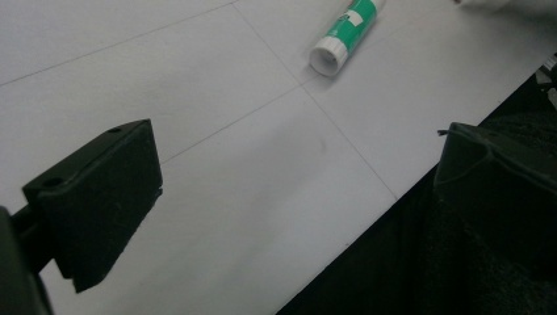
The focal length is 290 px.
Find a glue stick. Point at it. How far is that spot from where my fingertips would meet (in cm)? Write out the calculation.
Where the fingertips would meet: pixel (291, 145), depth ≈ 10.8 cm
Glue stick: pixel (333, 49), depth ≈ 20.1 cm
Ahead = object depth - fingertip depth = 20.1 - 10.8 = 9.3 cm
Right of the fingertips ≈ 3.4 cm
Down from the fingertips ≈ -7.2 cm
Total distance = sqrt(ahead^2 + right^2 + down^2) = sqrt(9.3^2 + 3.4^2 + (-7.2)^2) = 12.2 cm
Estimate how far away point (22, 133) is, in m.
0.159
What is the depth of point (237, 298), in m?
0.151
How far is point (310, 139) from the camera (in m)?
0.197
